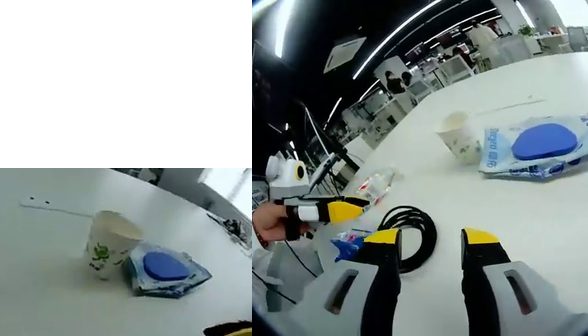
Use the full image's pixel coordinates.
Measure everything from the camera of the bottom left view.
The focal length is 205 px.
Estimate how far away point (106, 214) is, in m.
0.28
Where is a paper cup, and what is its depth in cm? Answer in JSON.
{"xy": [110, 244], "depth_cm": 25.6}
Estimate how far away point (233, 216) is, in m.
2.06
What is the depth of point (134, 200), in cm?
68.8
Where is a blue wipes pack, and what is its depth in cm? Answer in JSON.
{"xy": [165, 270], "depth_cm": 36.3}
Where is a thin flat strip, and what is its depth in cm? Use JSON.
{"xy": [50, 204], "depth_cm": 40.8}
